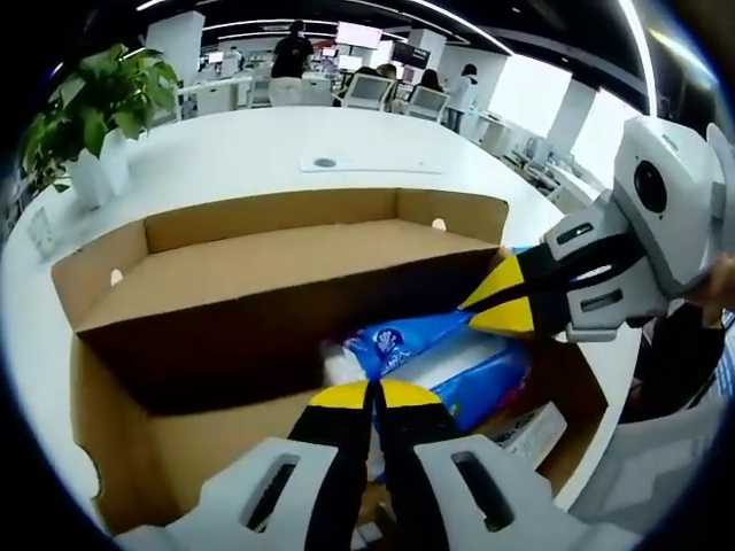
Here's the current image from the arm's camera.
The distance from the camera to the white round table at <288, 142> is 0.438 metres.
Between the point at <175, 222> and the white round table at <288, 142>, the distance is 0.348 metres.
The camera sees the point at <346, 103> at a depth of 2.028 metres.
The distance from the camera to the point at <175, 222> is 0.172 metres.
The photo places the point at <440, 390> at a depth of 0.119 metres.
The camera is separated from the point at <453, 397> by 0.119 metres.
The direct distance between the point at <453, 397> and the point at <579, 281> works out to 0.097 metres.
Measured from the camera, the point at <355, 92> is 1.934 metres away.
